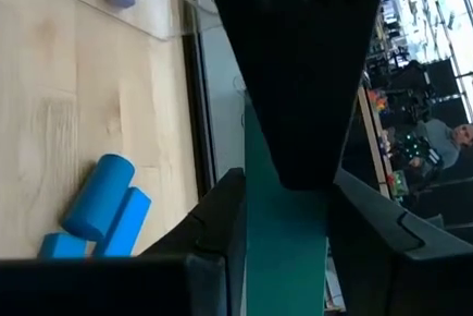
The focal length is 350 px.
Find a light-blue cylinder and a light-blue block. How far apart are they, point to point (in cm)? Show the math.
Light-blue cylinder: pixel (91, 213), depth ≈ 24.8 cm
Light-blue block: pixel (61, 246), depth ≈ 23.5 cm
Difference across the image ≈ 2.5 cm
Depth difference = 24.8 - 23.5 = 1.3 cm
Total distance = sqrt(difference across the image^2 + depth difference^2) = sqrt(2.5^2 + 1.3^2) = 2.8 cm
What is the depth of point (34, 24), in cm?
26.9
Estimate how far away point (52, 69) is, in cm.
27.5
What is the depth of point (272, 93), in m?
0.070
